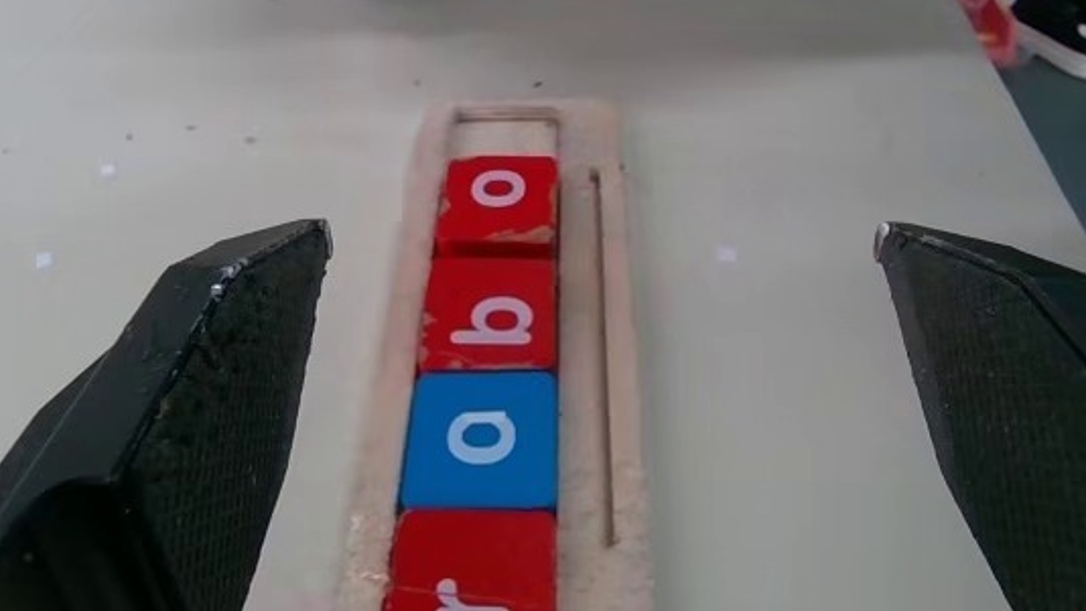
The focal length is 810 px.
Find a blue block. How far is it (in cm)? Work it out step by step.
Location: (484, 427)
Edges: (409, 440), (557, 440)
Span in pixels = 557 - 409 = 148 px
Actual span ≈ 3.1 cm
Depth = focal length * actual span / span in pixels = 810 * 3.1 / 148 = 17.0 cm
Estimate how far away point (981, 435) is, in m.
0.080
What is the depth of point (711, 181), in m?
0.227
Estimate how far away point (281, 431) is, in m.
0.084
